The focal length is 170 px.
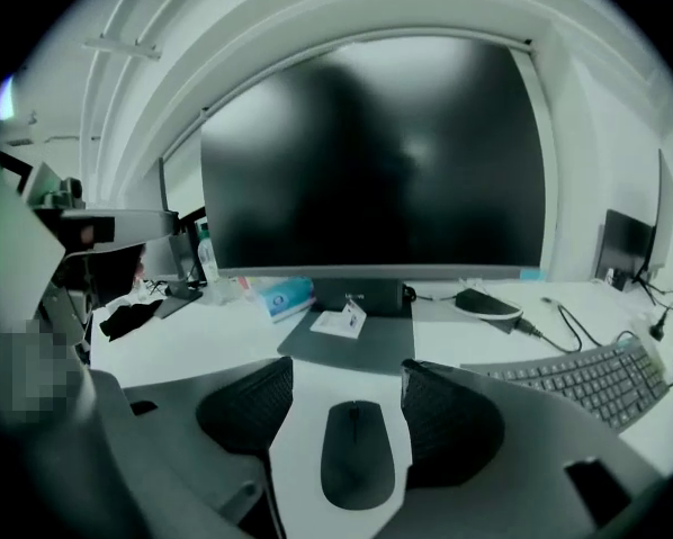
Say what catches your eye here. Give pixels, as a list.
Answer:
- dark computer mouse (357,454)

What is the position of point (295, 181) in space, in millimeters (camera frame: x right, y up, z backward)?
(-54, 115, -208)

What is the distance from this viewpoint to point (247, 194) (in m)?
0.238

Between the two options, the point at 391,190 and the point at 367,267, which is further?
the point at 367,267

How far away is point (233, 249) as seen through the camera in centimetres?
28.0

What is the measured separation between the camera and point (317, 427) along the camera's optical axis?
0.456 ft

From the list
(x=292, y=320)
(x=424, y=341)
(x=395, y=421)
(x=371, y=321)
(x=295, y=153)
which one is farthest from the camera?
(x=292, y=320)

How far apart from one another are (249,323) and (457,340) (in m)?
0.404

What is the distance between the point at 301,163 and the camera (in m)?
0.198

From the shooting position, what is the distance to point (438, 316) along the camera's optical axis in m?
0.278

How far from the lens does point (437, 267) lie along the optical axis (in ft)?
0.584

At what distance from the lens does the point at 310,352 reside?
0.239 metres

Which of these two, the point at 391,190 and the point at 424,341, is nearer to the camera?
the point at 391,190

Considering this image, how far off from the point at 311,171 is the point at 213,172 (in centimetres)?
20.7

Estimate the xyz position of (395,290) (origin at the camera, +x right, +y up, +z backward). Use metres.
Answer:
(0.100, -0.036, -0.275)

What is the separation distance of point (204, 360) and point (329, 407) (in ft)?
0.808

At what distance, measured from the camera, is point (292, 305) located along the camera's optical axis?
355 mm

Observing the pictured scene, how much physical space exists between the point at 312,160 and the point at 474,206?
196 millimetres
